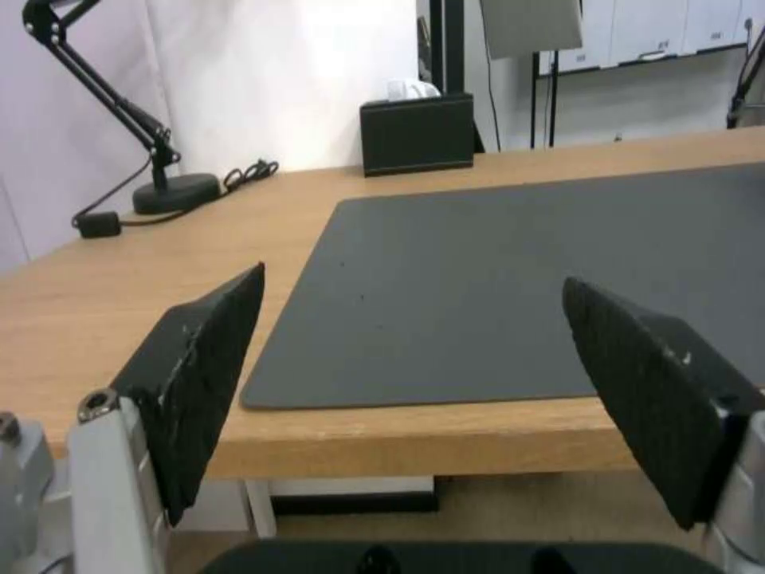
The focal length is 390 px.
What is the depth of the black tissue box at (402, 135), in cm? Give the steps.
True size: about 19.9 cm
Opposite edges: (362, 139), (473, 129)
Size in the image = sqrt((473 - 362)^2 + (139 - 129)^2) = 111 px
Depth = focal length * true size / size in the image = 390 * 19.9 / 111 = 69.9 cm
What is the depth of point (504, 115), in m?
2.993
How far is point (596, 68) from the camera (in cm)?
264.6
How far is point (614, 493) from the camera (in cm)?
111.1
